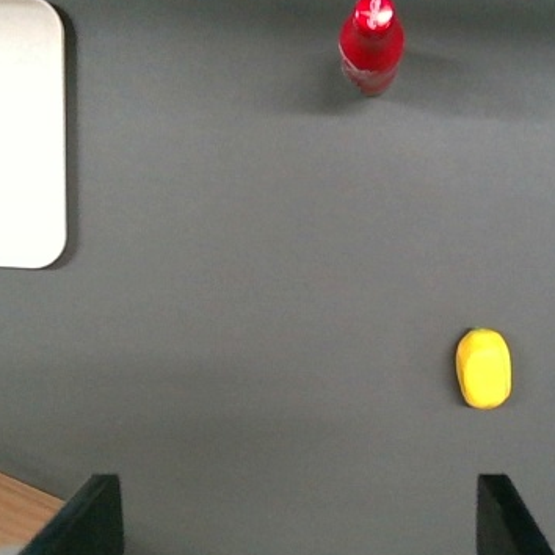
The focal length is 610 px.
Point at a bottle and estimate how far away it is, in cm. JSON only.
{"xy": [370, 43], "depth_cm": 42.8}
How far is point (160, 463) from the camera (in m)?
0.65
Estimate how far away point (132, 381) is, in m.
0.63
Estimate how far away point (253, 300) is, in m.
0.62
